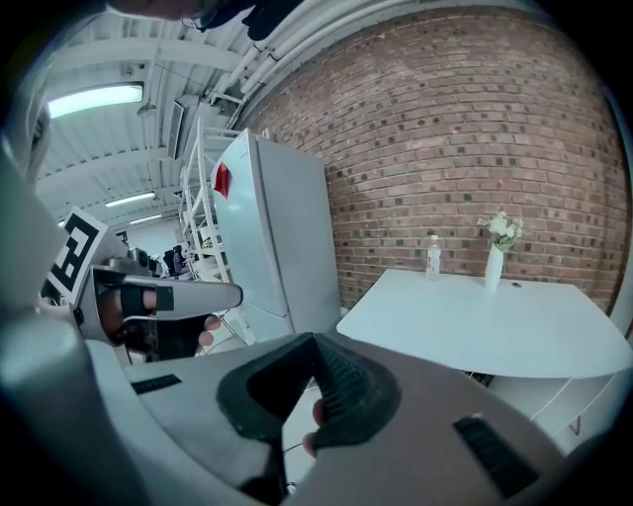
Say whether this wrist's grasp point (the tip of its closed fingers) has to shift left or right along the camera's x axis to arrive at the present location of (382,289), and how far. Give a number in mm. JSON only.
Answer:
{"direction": "right", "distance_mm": 322}

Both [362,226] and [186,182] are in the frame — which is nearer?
[362,226]

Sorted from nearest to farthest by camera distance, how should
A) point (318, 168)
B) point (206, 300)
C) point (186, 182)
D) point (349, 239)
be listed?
point (206, 300)
point (318, 168)
point (349, 239)
point (186, 182)

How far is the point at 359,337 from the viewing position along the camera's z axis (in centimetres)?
41.0

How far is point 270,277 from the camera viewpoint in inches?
24.18

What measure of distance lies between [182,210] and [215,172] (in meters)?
2.473

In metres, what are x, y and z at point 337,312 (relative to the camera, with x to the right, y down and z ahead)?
(0.169, 0.436, 1.091)

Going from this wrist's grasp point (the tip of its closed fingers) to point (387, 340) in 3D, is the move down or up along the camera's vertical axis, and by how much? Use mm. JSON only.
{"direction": "down", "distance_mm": 194}

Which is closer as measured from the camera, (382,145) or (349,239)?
(382,145)

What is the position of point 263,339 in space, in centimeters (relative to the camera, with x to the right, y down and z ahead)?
(-36.2, 58.6, 93.5)

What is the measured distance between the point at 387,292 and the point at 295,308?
0.451 metres

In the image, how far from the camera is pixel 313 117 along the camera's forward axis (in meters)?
0.862

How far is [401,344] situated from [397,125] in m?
1.004

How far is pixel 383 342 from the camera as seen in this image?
0.373m

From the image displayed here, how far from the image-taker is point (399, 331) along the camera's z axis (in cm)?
39.9

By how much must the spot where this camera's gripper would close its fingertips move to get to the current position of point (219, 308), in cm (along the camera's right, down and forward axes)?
(-7.4, -0.8, 0.3)

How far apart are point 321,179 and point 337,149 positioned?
237mm

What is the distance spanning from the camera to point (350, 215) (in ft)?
3.066

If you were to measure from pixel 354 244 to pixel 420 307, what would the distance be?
58.3cm

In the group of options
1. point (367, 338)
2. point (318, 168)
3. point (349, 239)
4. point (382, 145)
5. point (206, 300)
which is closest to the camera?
point (206, 300)

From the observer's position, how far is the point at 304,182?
746 mm

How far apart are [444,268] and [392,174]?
1.919 feet

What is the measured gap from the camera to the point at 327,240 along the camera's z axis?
3.100 ft

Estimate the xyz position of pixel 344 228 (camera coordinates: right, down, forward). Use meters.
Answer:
(0.197, -0.182, 0.989)

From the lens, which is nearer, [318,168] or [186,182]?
[318,168]

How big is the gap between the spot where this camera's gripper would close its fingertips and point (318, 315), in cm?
85.4

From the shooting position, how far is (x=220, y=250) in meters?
0.878
